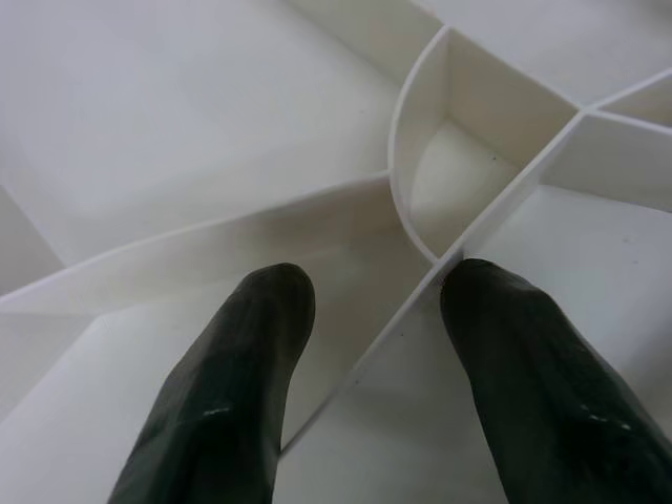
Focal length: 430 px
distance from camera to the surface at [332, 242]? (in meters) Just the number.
0.109
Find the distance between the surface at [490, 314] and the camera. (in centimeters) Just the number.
7.4
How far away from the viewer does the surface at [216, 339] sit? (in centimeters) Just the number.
6.7
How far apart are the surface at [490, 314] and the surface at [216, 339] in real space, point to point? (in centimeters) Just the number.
4.6
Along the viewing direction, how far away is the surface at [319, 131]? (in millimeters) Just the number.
129
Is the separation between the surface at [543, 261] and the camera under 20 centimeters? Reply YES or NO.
YES
